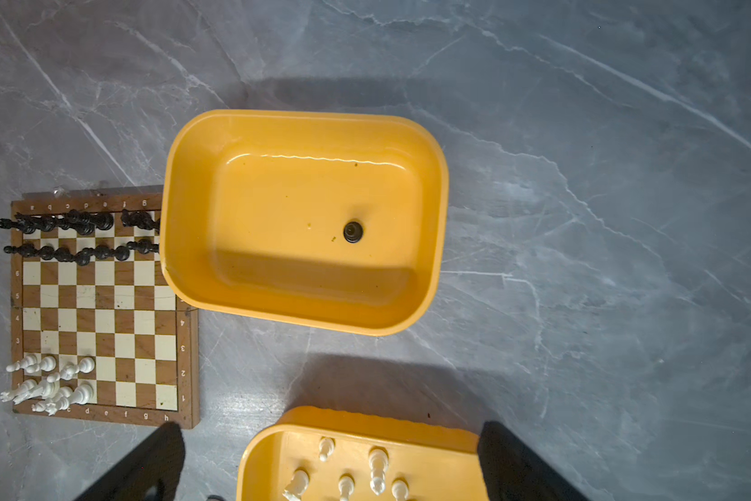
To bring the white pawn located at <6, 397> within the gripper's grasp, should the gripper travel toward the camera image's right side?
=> no
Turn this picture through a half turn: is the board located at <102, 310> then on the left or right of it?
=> right
